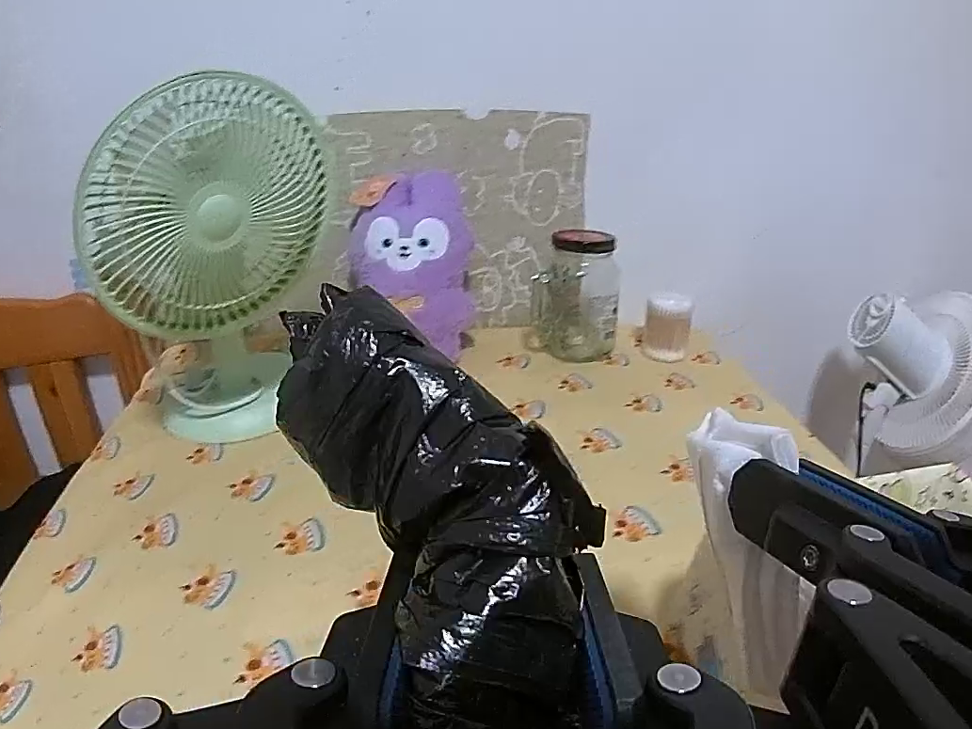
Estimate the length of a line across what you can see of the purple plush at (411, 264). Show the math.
Physical size ~ 12.5 cm
Edges: (352, 266), (466, 264)
Apparent size = sqrt((466 - 352)**2 + (266 - 264)**2) = 114 px
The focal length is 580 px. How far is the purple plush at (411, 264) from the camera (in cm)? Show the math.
Distance = focal length * physical size / apparent size = 580 * 12.5 / 114 = 63.6 cm
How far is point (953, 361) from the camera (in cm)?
62.9
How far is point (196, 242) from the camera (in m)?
0.369
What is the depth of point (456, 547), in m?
0.086
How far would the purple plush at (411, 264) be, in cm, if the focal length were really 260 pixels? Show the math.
Distance = focal length * physical size / apparent size = 260 * 12.5 / 114 = 28.5 cm
